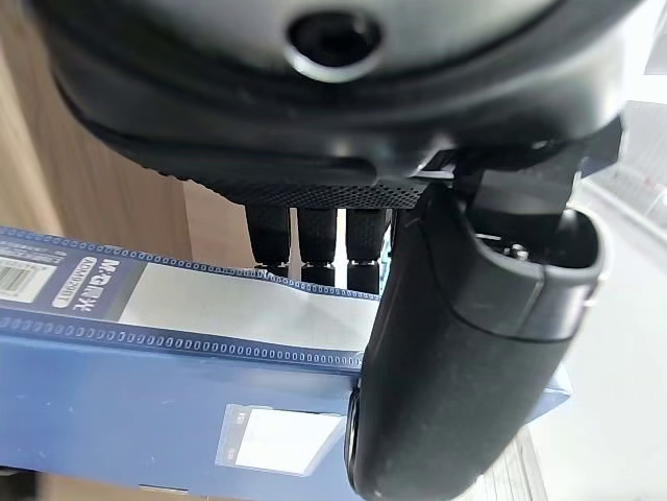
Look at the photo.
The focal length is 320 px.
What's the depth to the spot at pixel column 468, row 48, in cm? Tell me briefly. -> The distance between the lens and the spot at pixel column 468, row 48 is 4.2 centimetres.
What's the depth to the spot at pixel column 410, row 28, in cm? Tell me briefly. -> The distance between the lens and the spot at pixel column 410, row 28 is 4.1 centimetres.
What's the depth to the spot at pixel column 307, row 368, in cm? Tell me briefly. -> The distance between the lens and the spot at pixel column 307, row 368 is 11.4 centimetres.
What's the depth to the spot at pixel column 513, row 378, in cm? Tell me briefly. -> The distance between the lens and the spot at pixel column 513, row 378 is 6.3 centimetres.
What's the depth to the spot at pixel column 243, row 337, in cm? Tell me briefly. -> The distance between the lens and the spot at pixel column 243, row 337 is 11.5 centimetres.
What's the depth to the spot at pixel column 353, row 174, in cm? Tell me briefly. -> The distance between the lens and the spot at pixel column 353, row 174 is 6.1 centimetres.
